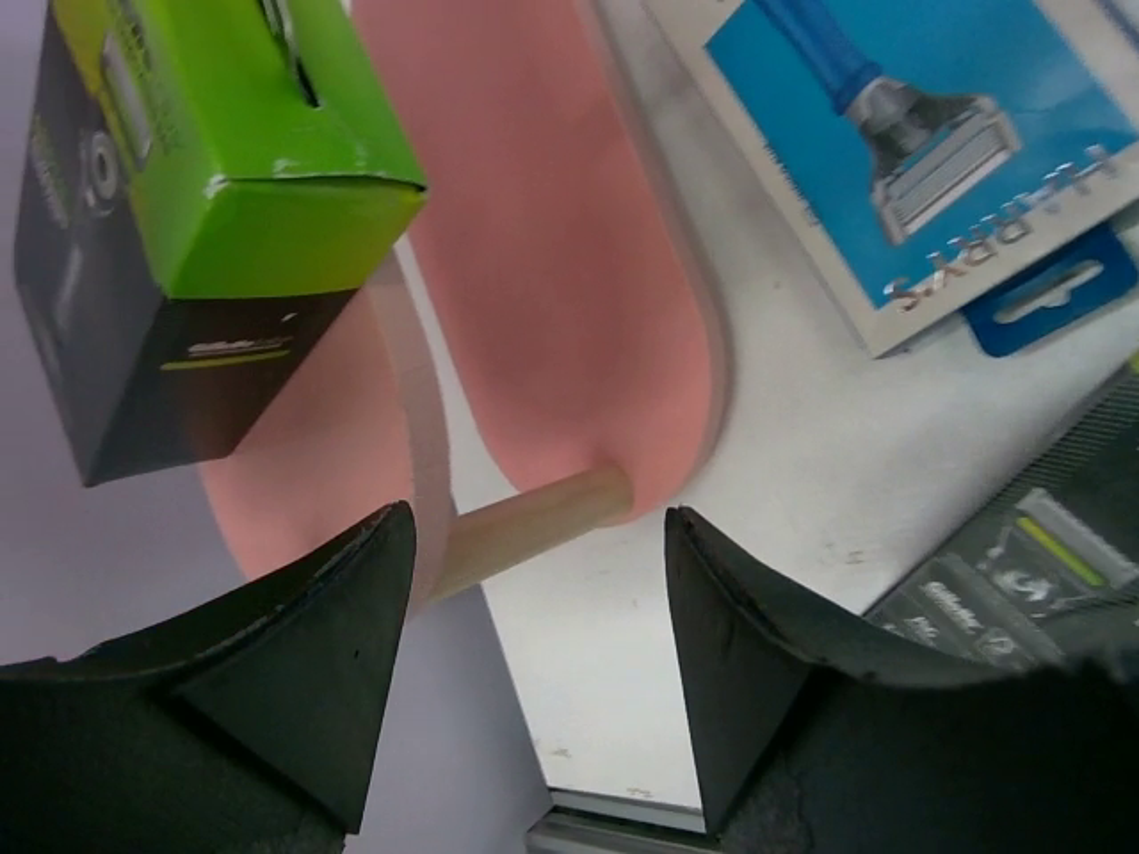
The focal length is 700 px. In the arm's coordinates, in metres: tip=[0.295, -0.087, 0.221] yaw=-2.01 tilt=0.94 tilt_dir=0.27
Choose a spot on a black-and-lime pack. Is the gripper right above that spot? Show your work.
Black-and-lime pack: pixel (223, 178)
Going straight down, the gripper lands at: (884, 396)
Gap right in the image ≈ -0.054 m
Gap up in the image ≈ 0.068 m
Image right, in the arm's axes = (cos(yaw), sin(yaw)) = (cos(-2.01), sin(-2.01)) = (-0.425, -0.905)
Image up, in the arm's axes = (-sin(yaw), cos(yaw)) = (0.905, -0.425)
Move = gap right × image right + gap up × image up = -0.054 × (-0.425, -0.905) + 0.068 × (0.905, -0.425) = (0.084, 0.020) m
Goal = tip + move = (0.295, -0.087) + (0.084, 0.020) = (0.379, -0.067) m
Distance to move = √(0.084² + 0.020²) = 0.086 m
Lined up (within 0.02 m)? 0.086 ≥ 0.02, so no
